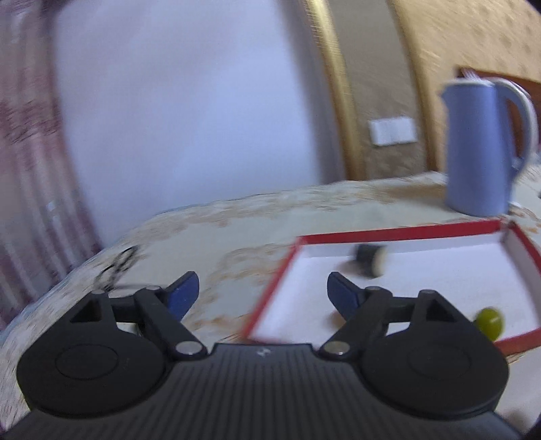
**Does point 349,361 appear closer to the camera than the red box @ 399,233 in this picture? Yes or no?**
yes

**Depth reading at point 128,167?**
around 99.9 cm

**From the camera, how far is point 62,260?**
around 91.1 cm

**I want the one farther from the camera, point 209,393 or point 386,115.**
point 386,115

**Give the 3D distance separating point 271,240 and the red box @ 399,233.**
around 22.0 cm

